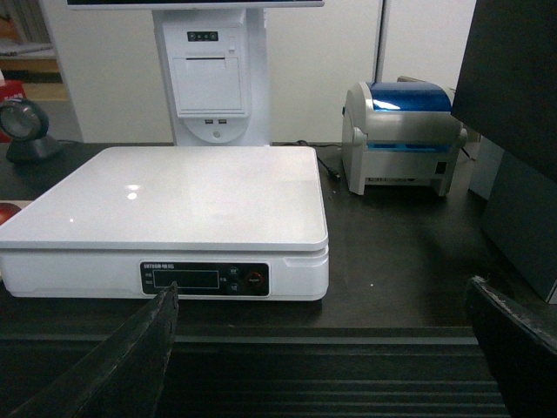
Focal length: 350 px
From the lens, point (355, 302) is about 40.1 centimeters away.
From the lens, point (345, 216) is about 56.7 centimeters away.
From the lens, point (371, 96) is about 57.7 centimeters away.
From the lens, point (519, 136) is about 35.6 centimeters away.
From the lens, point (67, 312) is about 38.1 centimeters away.
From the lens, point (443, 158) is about 58.9 centimeters away.
